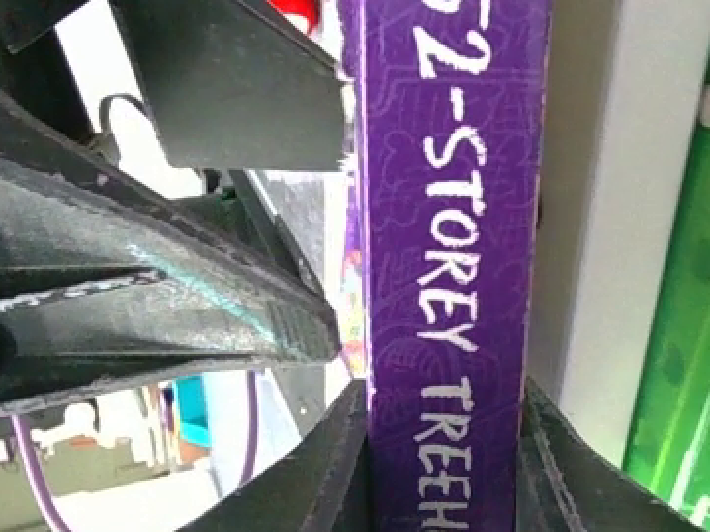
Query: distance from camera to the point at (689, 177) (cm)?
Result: 15.4cm
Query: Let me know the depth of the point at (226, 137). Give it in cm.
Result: 24.6cm
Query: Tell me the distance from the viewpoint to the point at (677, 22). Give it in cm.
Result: 13.9cm
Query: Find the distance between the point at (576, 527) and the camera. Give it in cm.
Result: 8.0cm
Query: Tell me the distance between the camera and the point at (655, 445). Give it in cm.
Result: 17.2cm
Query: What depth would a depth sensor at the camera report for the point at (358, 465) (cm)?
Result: 10.6cm
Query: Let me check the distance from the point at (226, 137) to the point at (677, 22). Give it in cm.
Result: 13.9cm
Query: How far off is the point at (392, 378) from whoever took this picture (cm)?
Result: 10.7cm
